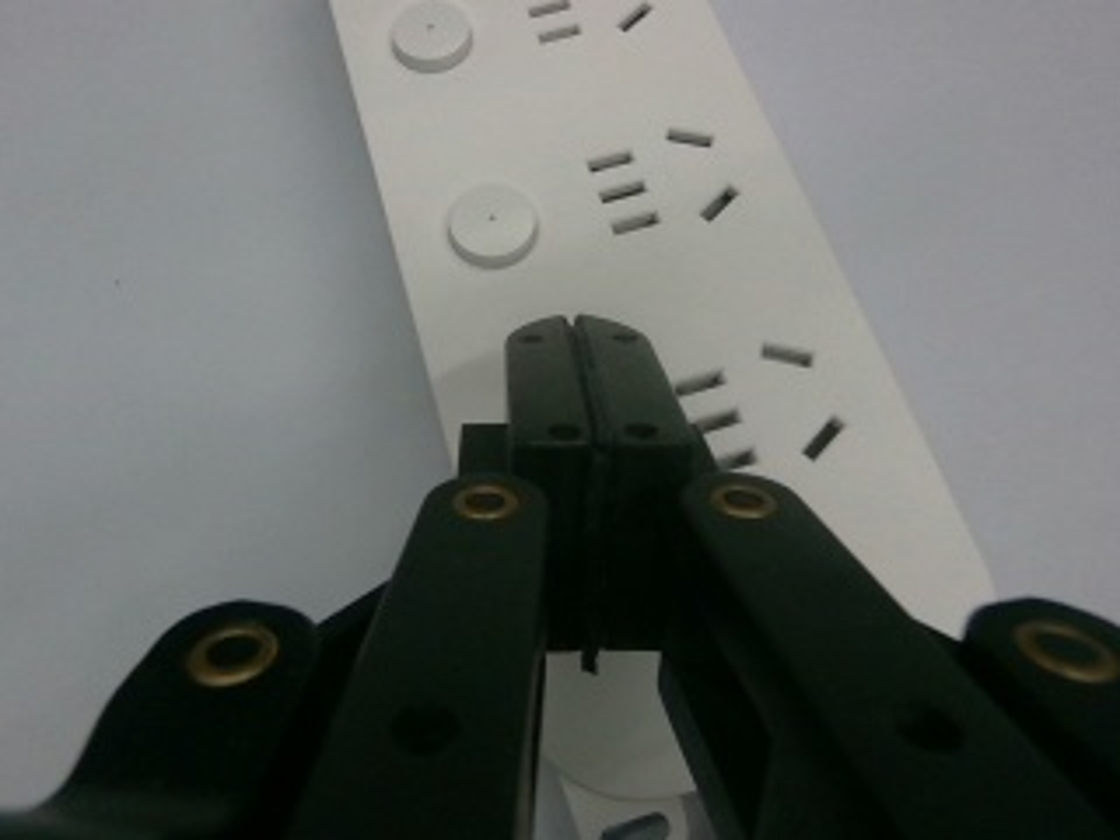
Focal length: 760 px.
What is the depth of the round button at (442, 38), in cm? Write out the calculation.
Real size ≈ 1.4 cm
Endpoints: (393, 38), (470, 38)
Size in the image = 470 - 393 = 77 px
Distance from the camera = focal length × real size / size in the image = 760 × 1.4 / 77 = 13.8 cm
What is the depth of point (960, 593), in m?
0.106
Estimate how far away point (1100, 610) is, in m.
0.132
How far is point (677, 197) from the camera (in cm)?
12.9
